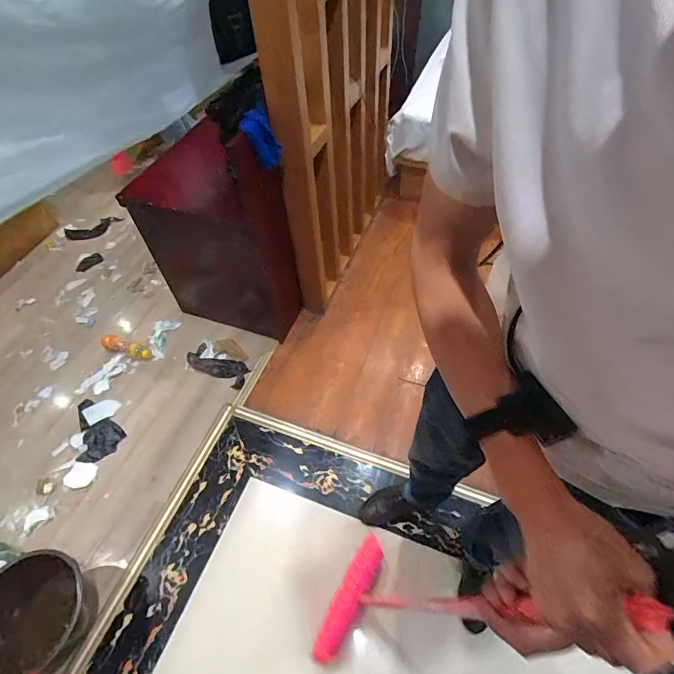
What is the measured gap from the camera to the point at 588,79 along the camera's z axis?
20.4 centimetres

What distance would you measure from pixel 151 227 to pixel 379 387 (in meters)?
0.966

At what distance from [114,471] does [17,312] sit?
945 millimetres

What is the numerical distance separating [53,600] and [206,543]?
0.405 m

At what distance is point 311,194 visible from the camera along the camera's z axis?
1.495 meters

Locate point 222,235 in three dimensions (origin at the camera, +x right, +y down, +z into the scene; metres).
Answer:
(-0.419, -0.370, 1.445)

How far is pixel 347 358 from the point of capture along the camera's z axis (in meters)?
1.585

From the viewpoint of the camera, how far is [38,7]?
532mm

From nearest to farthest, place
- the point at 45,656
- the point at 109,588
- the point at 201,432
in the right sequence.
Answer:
the point at 45,656
the point at 109,588
the point at 201,432

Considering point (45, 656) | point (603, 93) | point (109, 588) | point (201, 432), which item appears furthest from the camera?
point (201, 432)

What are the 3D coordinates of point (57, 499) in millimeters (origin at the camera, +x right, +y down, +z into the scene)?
(-923, 535, 1309)

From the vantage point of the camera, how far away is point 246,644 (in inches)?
43.33

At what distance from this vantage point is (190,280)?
5.244ft

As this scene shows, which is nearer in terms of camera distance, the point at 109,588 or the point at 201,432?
the point at 109,588

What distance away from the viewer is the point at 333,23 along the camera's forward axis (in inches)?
44.49

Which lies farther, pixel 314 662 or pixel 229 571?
pixel 229 571

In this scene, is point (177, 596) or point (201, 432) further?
point (201, 432)

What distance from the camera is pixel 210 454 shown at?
140.7cm

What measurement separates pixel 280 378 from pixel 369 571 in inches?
29.04

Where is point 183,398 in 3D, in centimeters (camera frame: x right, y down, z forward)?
(-59.8, 23.9, 154.5)

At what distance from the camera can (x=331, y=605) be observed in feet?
3.632

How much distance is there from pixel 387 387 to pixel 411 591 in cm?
64.9

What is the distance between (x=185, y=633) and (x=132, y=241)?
1.760 metres
